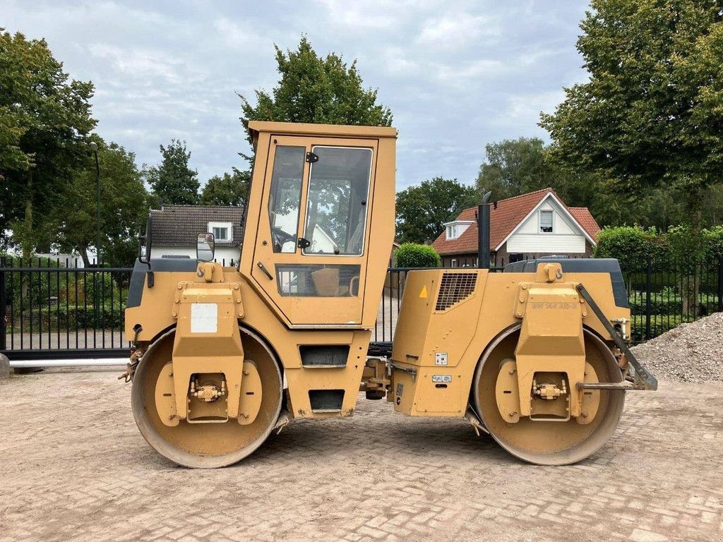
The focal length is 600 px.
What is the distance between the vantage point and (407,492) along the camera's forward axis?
4246 millimetres

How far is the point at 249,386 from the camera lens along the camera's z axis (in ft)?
16.1

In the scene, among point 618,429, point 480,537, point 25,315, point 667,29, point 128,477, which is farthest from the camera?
point 667,29

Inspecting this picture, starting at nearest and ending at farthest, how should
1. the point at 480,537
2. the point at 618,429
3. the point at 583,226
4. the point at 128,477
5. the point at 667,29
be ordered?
the point at 480,537 < the point at 128,477 < the point at 618,429 < the point at 667,29 < the point at 583,226

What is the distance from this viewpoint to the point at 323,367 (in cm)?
490

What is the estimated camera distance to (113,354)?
9.60m

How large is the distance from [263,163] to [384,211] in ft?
3.49

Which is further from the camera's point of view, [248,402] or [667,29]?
[667,29]

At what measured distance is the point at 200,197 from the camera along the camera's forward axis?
227 ft

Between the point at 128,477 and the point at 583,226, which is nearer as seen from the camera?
the point at 128,477

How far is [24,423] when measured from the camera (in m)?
6.57

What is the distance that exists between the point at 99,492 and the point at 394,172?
332cm

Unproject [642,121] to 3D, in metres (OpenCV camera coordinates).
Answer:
(7.01, -3.72, 14.85)

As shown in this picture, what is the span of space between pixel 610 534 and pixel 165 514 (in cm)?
278

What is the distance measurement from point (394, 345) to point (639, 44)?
46.7 ft

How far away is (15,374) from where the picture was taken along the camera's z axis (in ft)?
32.1

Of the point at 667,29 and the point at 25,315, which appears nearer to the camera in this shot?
the point at 25,315

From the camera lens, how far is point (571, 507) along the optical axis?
13.1ft

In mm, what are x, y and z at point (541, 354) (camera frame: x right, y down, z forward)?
(1474, 684, 4875)

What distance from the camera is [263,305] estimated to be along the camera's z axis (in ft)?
16.0

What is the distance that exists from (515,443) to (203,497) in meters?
2.56

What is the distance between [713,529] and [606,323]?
1748mm

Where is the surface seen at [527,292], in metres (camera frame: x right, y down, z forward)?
(1.37, 0.18, 4.92)
